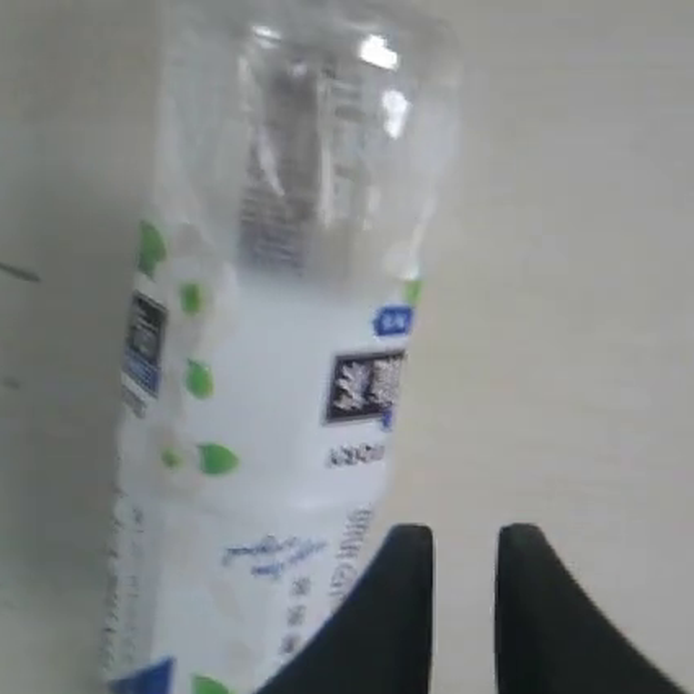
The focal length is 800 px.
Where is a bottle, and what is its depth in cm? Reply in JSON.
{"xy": [270, 407], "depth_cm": 16.5}
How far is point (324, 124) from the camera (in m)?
0.156
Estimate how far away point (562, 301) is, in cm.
22.3
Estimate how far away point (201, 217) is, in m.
0.158
